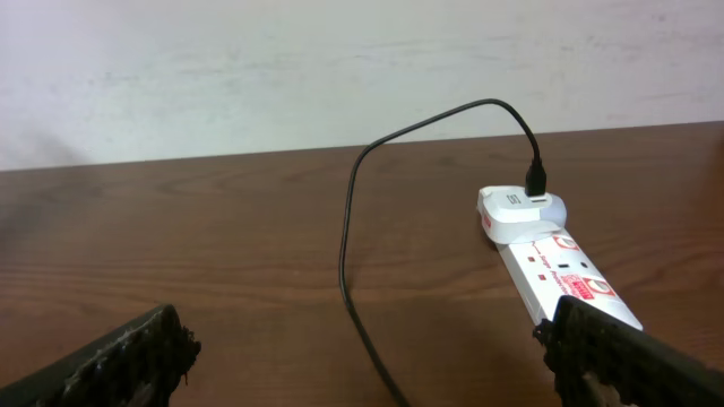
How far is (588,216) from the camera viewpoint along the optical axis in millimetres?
403

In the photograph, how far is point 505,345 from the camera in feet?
0.898

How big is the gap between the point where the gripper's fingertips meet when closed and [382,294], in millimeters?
240

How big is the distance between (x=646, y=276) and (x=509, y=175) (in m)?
0.198

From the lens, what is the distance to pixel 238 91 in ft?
1.889

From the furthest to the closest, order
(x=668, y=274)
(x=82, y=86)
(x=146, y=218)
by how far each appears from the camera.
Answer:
(x=82, y=86), (x=146, y=218), (x=668, y=274)

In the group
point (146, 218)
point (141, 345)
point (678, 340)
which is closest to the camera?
point (141, 345)

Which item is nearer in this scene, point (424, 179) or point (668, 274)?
point (668, 274)

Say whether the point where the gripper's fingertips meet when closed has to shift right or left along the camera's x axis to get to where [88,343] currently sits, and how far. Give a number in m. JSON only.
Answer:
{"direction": "left", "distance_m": 0.230}

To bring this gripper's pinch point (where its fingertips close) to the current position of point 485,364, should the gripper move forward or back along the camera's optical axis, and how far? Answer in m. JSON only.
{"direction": "forward", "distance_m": 0.167}

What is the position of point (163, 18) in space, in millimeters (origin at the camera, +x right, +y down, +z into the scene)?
(-280, -263, 522)

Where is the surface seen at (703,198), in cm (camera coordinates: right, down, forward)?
(39.4, -0.4, 41.7)

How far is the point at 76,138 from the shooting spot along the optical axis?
627 mm

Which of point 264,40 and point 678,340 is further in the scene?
point 264,40

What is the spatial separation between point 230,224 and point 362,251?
0.174 meters

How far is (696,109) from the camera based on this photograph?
572 mm

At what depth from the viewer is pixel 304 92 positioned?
0.575 meters

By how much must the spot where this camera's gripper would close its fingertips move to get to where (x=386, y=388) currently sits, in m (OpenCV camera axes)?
(0.019, 0.094, 0.158)

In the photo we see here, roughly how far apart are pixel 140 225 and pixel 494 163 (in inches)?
18.89

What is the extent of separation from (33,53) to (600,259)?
80.0 cm

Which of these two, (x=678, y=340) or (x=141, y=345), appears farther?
(x=678, y=340)

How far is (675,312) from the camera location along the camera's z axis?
0.286 meters

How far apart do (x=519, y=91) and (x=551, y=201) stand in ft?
0.983

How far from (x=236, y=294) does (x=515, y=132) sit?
0.496 meters

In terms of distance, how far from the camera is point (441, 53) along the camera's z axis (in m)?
0.539

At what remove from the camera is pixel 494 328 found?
289 mm

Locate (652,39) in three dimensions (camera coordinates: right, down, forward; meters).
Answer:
(0.418, -0.232, 0.518)
